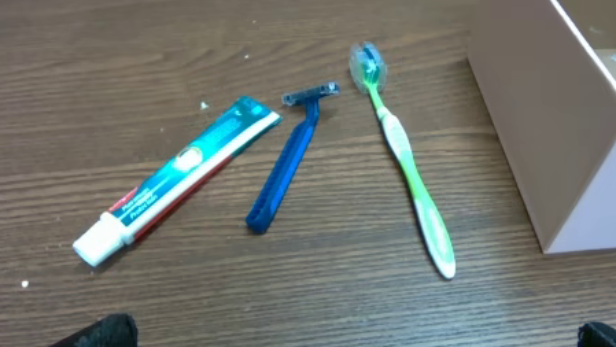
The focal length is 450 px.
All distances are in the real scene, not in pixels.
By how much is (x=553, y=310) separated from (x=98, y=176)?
27.7 cm

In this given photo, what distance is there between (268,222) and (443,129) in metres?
0.135

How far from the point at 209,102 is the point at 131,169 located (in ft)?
0.245

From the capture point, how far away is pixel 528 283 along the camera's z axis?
0.220 m

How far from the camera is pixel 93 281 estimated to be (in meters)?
0.246

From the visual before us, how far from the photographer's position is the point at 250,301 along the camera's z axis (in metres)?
0.230

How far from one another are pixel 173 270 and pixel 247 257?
3.9 centimetres

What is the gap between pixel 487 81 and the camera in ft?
0.989

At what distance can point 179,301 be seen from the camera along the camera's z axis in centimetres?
23.4

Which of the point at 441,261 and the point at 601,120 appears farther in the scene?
the point at 441,261

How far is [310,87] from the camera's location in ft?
1.110

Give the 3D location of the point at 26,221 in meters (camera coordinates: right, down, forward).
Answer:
(-0.162, 0.028, 0.277)

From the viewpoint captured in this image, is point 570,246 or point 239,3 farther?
point 239,3

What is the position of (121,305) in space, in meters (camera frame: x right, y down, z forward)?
(-0.093, 0.067, 0.236)

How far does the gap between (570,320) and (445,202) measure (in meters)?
0.091

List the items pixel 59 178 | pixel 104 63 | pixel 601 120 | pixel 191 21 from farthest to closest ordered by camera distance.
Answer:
pixel 191 21, pixel 104 63, pixel 59 178, pixel 601 120

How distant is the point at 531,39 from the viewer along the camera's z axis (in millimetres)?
229

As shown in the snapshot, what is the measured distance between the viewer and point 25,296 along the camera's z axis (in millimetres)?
244

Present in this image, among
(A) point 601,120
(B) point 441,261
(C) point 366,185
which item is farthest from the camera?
(C) point 366,185

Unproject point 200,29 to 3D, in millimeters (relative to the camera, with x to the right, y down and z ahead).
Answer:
(-91, -125, 402)

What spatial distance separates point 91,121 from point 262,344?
211 millimetres

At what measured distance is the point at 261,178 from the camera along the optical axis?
283mm

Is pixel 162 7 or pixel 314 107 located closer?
pixel 314 107
